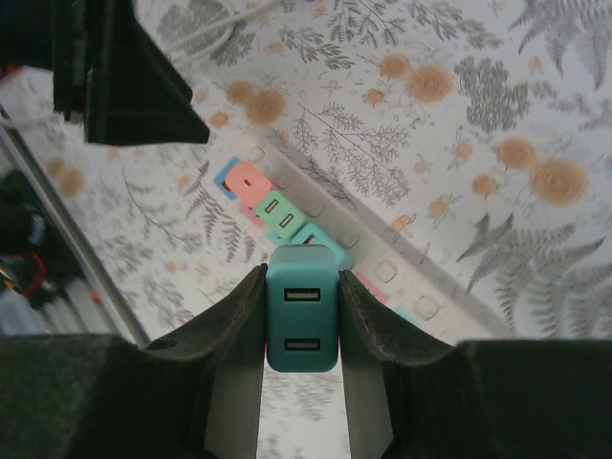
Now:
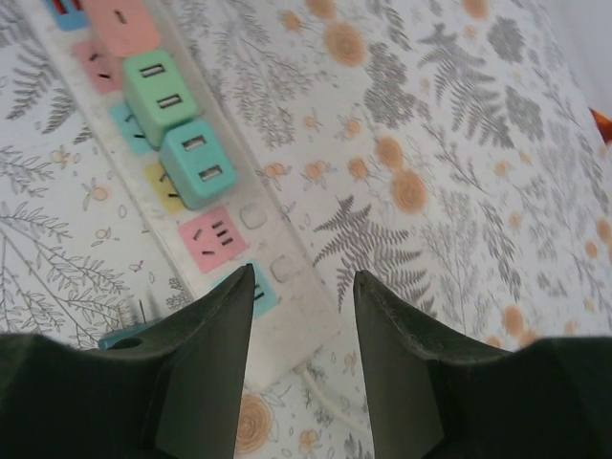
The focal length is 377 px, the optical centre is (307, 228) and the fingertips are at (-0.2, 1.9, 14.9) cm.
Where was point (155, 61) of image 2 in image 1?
[271, 199]
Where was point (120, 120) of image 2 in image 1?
[275, 240]
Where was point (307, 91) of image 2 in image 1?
[407, 143]
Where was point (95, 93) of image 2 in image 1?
[257, 229]
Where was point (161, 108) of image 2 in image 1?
[282, 227]
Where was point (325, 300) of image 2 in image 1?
[478, 325]
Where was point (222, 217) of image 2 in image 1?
[361, 280]
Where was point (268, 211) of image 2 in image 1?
[396, 262]
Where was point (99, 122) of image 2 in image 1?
[265, 246]
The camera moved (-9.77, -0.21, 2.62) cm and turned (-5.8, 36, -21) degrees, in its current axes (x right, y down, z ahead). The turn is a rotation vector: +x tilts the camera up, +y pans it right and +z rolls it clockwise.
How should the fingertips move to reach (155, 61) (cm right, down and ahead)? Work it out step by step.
In image 1: (271, 199)
Lens distortion: small
With the camera's turn undone = (271, 199) rotated by (5.8, -36, 21) degrees = (6, 76)
Parallax in x = 6 − 155 = -149 px
Pixels from centre = 6 − 307 = -301 px
Depth = (focal length × move right − pixels from centre × move ahead) / parallax = (377 × (-9.77) − (-301) × 2.62) / (-149) = (-3683.29 − (-788.62)) / (-149) = -2894.67 / (-149) = 19.4 cm
Right of the camera = (x − centre x) × depth / focal length = (155 − 307) × 19.4 / 377 = -7.8 cm
Down from the camera = (y − centre y) × depth / focal length = (61 − 228) × 19.4 / 377 = -8.6 cm
Offset = (right, down, depth) − fingertips = (-7.8, -8.6, 19.4) − (-0.2, 1.9, 14.9) = (-7.6, -10.5, 4.5) cm
Between the fingers? no
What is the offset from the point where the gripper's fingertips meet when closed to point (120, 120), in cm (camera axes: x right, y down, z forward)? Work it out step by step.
In image 1: (275, 240)
Lens distortion: small
With the camera's turn undone = (275, 240) rotated by (5.8, -36, 21) degrees = (-8, 129)
Parallax in x = -8 − 120 = -128 px
Pixels from centre = -8 − 307 = -315 px
Depth = (focal length × move right − pixels from centre × move ahead) / parallax = (377 × (-9.77) − (-315) × 2.62) / (-128) = (-3683.29 − (-825.3)) / (-128) = -2857.99 / (-128) = 22.3 cm
Right of the camera = (x − centre x) × depth / focal length = (120 − 307) × 22.3 / 377 = -11.1 cm
Down from the camera = (y − centre y) × depth / focal length = (120 − 228) × 22.3 / 377 = -6.4 cm
Offset = (right, down, depth) − fingertips = (-11.1, -6.4, 22.3) − (-0.2, 1.9, 14.9) = (-10.9, -8.3, 7.4) cm
Between the fingers? no
